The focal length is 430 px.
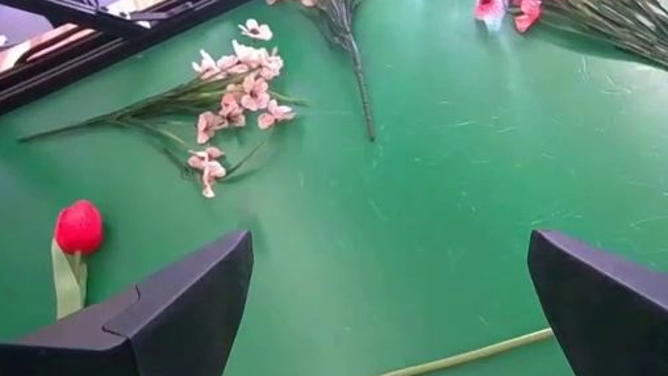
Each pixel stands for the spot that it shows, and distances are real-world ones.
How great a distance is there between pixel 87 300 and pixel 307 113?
23.6 cm

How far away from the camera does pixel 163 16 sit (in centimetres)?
55.5

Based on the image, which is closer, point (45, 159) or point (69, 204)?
point (69, 204)

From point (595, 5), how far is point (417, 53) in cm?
16.8

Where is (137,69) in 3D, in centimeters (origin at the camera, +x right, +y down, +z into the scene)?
(-24.2, -14.8, 53.9)

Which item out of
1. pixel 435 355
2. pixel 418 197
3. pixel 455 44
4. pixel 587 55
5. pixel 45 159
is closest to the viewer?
pixel 435 355

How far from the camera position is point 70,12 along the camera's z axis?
0.503m

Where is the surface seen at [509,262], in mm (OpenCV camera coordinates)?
(114, 48, 270)

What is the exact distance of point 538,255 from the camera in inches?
3.98

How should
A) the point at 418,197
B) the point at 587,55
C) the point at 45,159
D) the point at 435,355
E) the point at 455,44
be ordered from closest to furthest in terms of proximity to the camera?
the point at 435,355 < the point at 418,197 < the point at 587,55 < the point at 455,44 < the point at 45,159

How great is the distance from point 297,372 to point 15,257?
0.292 metres

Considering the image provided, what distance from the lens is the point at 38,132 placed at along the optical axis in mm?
508

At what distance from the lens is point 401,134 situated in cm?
35.9

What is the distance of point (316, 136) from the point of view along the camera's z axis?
15.15 inches

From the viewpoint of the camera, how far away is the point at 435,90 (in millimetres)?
381

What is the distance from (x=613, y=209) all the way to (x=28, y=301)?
444 millimetres

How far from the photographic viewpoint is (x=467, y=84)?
0.375 m

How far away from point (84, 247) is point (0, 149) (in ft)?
0.824

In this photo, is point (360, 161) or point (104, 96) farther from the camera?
point (104, 96)

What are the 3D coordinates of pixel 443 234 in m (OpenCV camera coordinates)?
(0.077, 0.032, 0.293)

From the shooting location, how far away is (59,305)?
31.6cm

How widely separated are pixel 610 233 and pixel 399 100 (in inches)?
7.96
